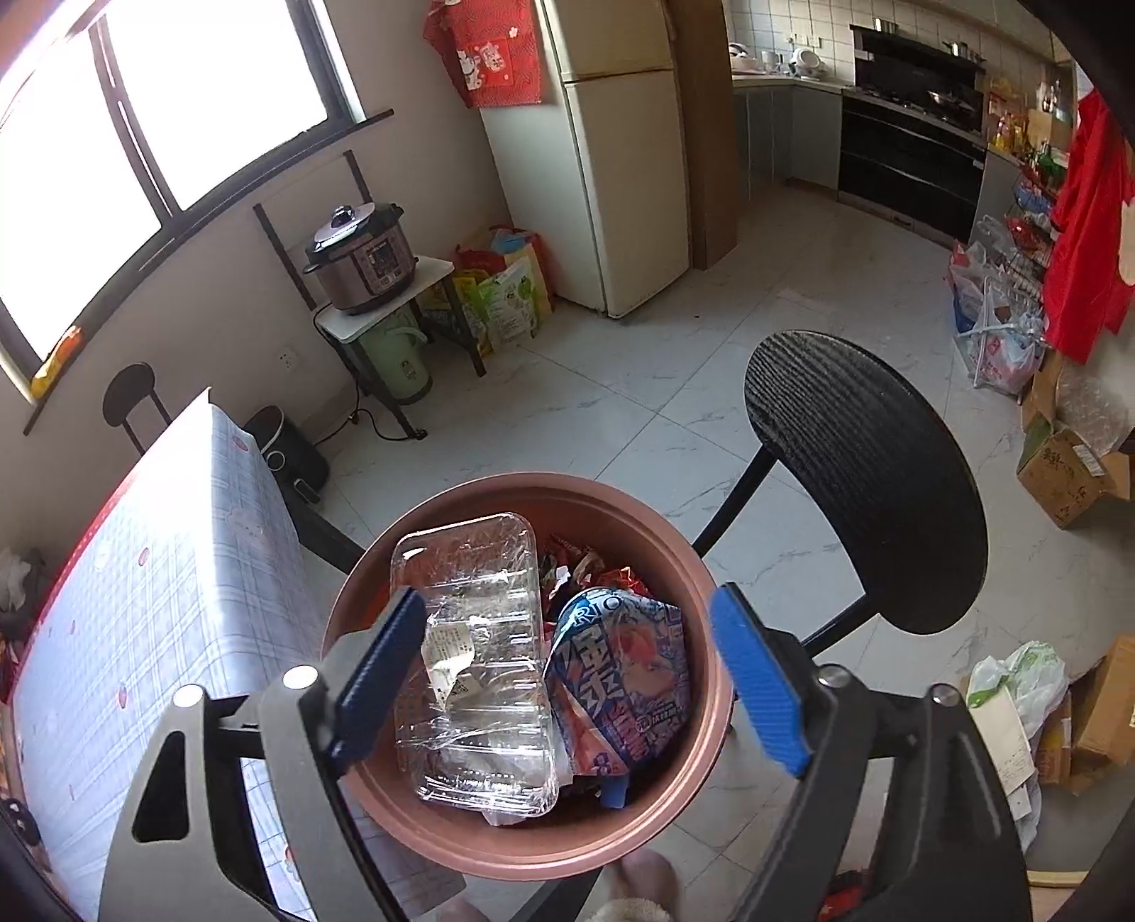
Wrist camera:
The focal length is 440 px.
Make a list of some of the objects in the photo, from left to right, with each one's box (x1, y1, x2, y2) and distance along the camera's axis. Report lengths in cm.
black trash can: [244, 405, 330, 504]; 120.3 cm
electric pressure cooker: [303, 203, 416, 313]; 92.7 cm
small white side table: [315, 256, 486, 440]; 104.5 cm
brown plastic bin: [323, 473, 732, 880]; 19.3 cm
clear plastic tray: [391, 513, 559, 818]; 24.2 cm
white plastic bag: [478, 257, 537, 348]; 138.5 cm
white refrigerator: [482, 0, 690, 317]; 103.0 cm
blue snack bag: [547, 587, 690, 806]; 23.0 cm
black chair: [694, 331, 988, 657]; 20.6 cm

